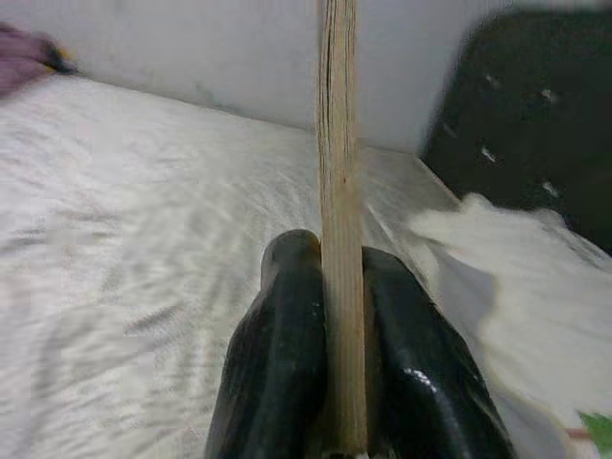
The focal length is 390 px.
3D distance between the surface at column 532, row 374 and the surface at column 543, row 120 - 69.6 cm
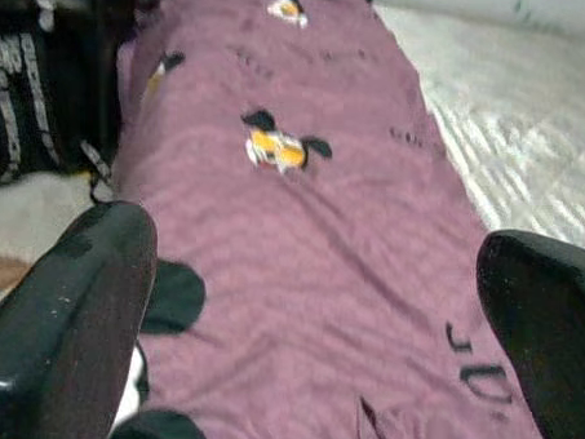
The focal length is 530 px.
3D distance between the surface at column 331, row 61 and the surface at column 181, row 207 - 47.2 cm
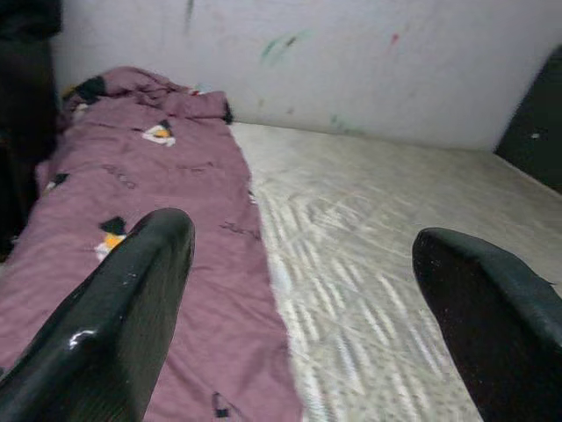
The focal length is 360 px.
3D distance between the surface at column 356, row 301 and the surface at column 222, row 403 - 32.7 cm
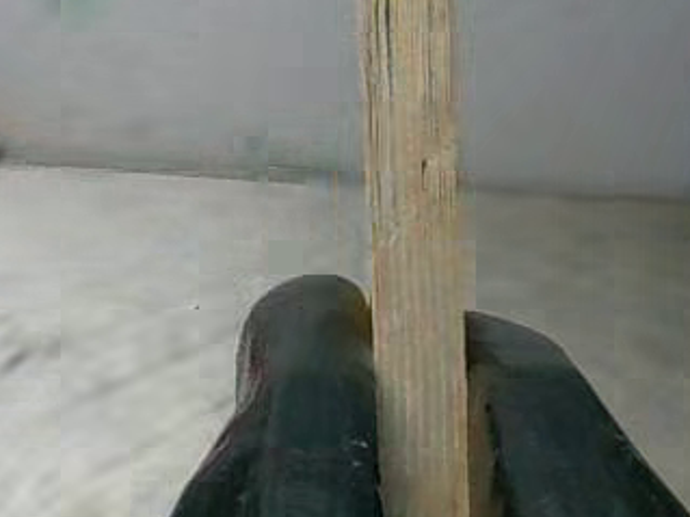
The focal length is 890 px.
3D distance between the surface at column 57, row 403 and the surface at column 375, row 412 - 79.1 cm
